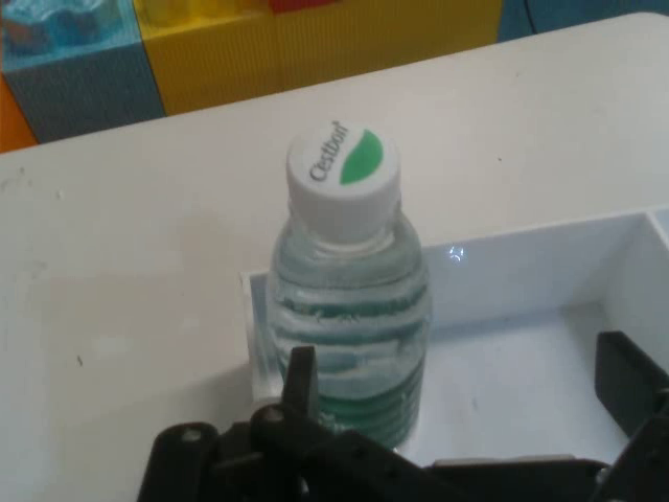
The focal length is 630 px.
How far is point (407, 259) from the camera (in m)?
0.20
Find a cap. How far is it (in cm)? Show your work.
Pixel: (342, 169)
Opposite edges: (341, 121), (345, 242)
Size in pixels = √((345 − 341)² + (242 − 121)²) = 121 px
True size ≈ 3.5 cm
Distance from the camera = focal length × true size ÷ size in pixels = 630 × 3.5 ÷ 121 = 18.2 cm
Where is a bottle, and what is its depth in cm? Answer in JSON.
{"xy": [349, 290], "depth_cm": 19.7}
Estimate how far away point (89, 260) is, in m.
0.39
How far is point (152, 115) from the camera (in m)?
0.76
